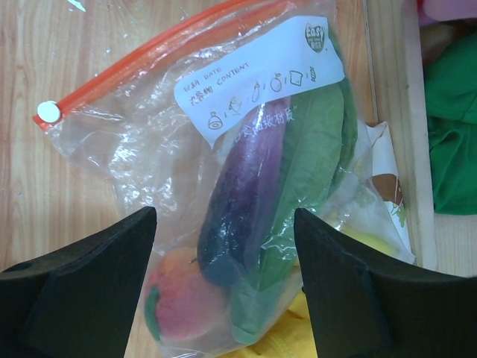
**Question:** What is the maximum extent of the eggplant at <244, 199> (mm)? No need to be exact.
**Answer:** 132

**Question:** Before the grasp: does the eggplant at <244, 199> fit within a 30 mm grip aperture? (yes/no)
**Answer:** No

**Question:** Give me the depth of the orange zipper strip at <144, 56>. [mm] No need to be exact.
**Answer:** 202

